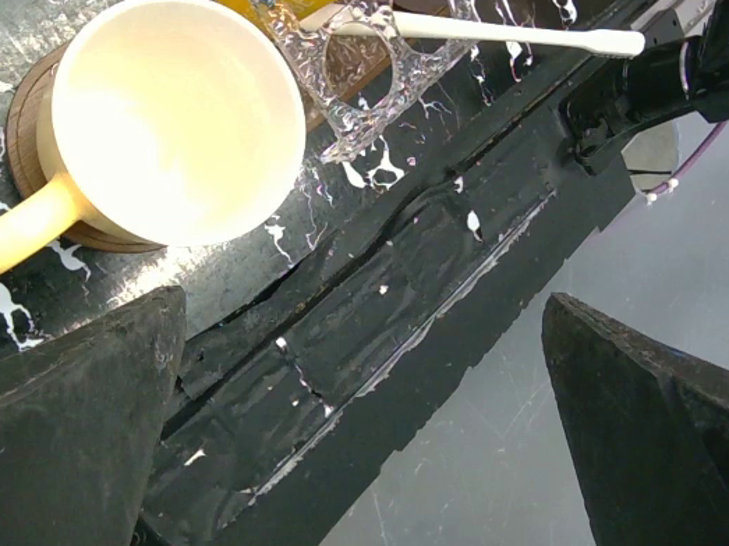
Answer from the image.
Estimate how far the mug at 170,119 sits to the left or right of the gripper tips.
6.4 cm left, approximately.
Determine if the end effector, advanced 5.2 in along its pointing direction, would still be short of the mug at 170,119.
No
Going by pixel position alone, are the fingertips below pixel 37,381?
No.
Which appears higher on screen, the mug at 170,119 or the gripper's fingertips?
The mug at 170,119 is higher in the 2D image.
